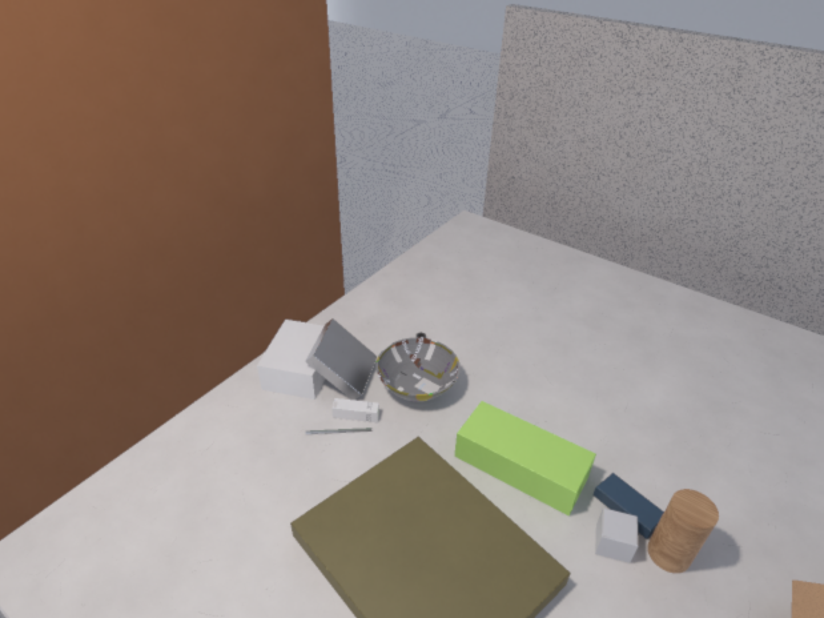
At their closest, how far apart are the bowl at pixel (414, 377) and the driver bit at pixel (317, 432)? around 4.5cm
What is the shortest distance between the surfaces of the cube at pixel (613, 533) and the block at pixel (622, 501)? around 0.7cm
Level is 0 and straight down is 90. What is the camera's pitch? around 38 degrees
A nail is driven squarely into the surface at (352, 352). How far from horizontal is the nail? around 48 degrees
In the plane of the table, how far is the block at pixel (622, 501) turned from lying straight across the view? around 50 degrees
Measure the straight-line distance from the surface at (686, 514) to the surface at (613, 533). around 6.6cm
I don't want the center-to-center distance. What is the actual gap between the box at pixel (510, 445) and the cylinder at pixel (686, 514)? around 7.2cm
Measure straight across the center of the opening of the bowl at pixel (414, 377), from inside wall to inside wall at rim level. around 9.3cm
